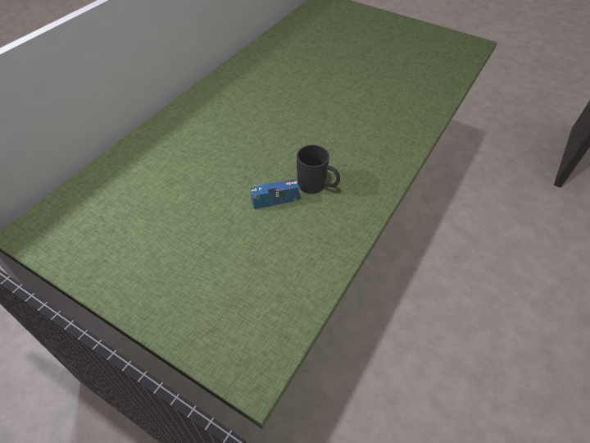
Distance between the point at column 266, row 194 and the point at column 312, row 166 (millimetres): 129
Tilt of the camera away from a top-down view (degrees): 39
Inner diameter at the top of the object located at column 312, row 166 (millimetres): 73
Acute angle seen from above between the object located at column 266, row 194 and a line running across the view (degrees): 16
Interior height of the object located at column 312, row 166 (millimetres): 94
